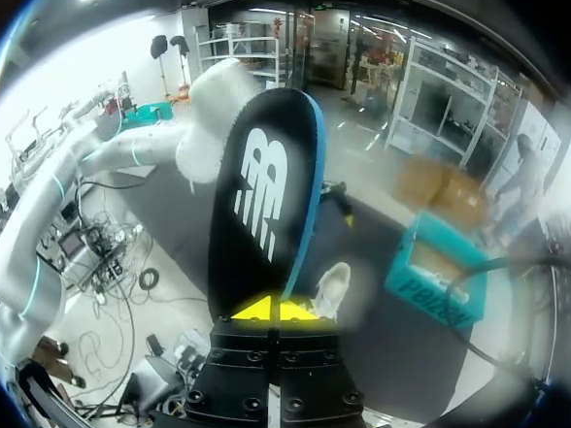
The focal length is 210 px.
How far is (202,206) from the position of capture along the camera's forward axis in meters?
0.846

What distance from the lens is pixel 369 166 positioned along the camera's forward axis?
2.403 m

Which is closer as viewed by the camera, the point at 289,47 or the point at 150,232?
the point at 150,232

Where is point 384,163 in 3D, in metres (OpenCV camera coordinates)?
(1.314, -0.681, 2.460)

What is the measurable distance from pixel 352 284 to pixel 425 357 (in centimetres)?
40.3

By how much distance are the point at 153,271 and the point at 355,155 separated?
2.636m

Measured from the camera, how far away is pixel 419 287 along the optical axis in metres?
0.515

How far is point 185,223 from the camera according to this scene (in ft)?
2.567

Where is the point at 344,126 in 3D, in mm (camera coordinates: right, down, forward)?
(978, -1453, 3095)

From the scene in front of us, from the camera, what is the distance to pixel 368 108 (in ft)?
11.092

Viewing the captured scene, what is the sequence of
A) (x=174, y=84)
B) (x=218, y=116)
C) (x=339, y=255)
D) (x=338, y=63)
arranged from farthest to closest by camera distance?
1. (x=338, y=63)
2. (x=174, y=84)
3. (x=339, y=255)
4. (x=218, y=116)

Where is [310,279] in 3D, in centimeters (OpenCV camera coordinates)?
(8.3, 21.4, 65.2)

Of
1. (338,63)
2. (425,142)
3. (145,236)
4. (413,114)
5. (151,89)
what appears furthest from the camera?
(338,63)

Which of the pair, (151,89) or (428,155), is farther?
(151,89)

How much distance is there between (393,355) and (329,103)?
4.387 m

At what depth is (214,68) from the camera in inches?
8.58

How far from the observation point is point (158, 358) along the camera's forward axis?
2.705ft

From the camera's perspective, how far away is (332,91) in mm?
4464

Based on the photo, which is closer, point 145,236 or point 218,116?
point 218,116

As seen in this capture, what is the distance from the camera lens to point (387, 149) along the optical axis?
8.815 ft

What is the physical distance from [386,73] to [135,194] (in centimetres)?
474.4

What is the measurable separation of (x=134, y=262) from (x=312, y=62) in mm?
5844

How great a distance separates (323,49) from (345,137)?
10.967 ft
